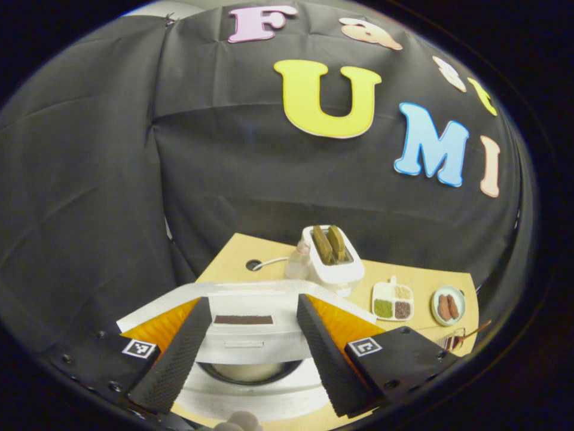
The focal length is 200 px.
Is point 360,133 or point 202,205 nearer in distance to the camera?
point 360,133

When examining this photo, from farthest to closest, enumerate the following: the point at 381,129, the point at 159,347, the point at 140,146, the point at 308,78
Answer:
the point at 140,146 > the point at 381,129 > the point at 308,78 > the point at 159,347

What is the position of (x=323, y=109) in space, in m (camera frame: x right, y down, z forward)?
(0.107, -0.302, 0.415)

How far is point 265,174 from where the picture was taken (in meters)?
0.527

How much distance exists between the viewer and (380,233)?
0.587 m

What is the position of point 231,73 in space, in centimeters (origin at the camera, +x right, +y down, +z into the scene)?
(-12.6, -45.4, 37.6)

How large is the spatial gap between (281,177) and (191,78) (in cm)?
45.9

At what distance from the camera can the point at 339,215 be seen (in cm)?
57.0

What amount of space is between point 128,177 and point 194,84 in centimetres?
42.1

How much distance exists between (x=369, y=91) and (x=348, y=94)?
0.059 m

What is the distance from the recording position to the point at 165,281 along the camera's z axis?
727mm

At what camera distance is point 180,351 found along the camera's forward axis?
0.063m

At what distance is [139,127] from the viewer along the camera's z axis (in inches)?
17.39

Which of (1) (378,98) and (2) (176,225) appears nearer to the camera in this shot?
(1) (378,98)

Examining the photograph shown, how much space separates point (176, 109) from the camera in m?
0.428

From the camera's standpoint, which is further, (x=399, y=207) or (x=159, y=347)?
(x=399, y=207)

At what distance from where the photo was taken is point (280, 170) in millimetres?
518

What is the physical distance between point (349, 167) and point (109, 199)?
754mm

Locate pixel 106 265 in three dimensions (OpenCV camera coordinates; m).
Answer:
(-0.621, 0.205, 0.423)

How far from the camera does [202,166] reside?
525mm

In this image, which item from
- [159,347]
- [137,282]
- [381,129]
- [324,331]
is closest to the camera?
[159,347]

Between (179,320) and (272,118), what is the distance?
509mm

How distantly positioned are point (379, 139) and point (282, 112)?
26.9 centimetres
